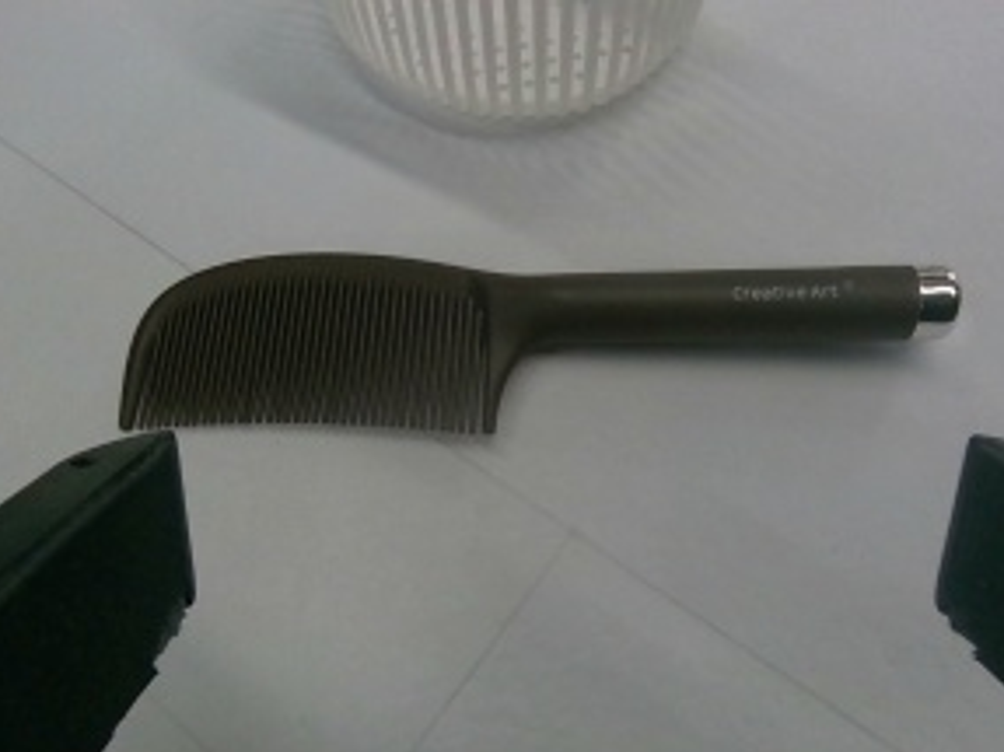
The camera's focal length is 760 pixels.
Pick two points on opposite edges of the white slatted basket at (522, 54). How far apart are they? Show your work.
Physical size ≈ 9.8 cm
Opposite edges: (358, 66), (666, 66)
Size in pixels = 666 − 358 = 308 px
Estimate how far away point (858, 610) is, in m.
0.18
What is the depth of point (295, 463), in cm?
20.3
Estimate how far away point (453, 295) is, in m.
0.21
